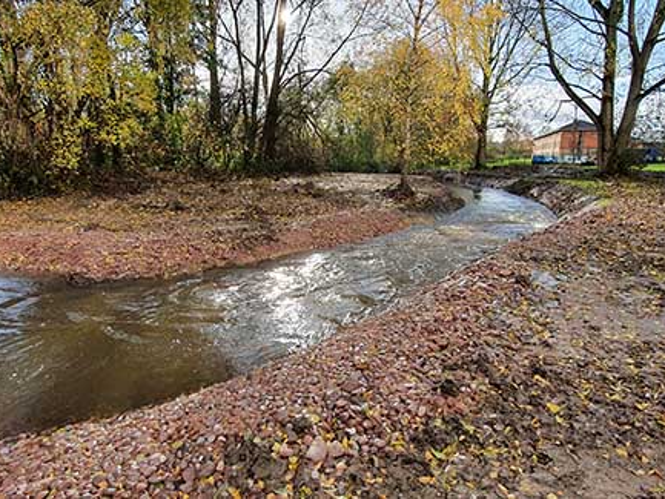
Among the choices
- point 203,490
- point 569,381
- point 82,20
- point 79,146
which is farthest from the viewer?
point 79,146

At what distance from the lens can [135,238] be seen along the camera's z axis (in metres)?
8.23

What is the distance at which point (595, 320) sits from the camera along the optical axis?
391 centimetres

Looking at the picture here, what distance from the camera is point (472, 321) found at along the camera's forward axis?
12.9 feet

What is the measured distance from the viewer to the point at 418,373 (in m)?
3.13

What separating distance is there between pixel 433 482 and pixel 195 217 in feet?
31.2

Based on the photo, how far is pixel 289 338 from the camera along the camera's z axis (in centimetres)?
493

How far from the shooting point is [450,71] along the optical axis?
13.3 metres

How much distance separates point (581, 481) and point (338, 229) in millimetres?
8017

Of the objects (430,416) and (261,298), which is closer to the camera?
(430,416)

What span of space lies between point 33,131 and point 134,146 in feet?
15.1

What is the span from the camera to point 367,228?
33.9 feet

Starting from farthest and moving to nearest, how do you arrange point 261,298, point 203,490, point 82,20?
point 82,20 → point 261,298 → point 203,490

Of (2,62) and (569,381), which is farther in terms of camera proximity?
(2,62)

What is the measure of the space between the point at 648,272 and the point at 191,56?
17.8m

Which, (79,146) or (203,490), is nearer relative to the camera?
(203,490)

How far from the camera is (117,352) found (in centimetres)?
468

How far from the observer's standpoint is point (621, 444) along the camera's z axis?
2308 mm

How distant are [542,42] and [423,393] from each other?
18.0 m

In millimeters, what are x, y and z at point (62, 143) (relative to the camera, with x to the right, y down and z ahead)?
(-7120, -2828, 12249)

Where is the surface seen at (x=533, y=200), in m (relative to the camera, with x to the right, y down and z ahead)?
(8.18, -2.00, 16.48)

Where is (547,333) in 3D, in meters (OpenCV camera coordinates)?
(1.96, 0.77, 3.68)

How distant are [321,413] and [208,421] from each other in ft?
2.44
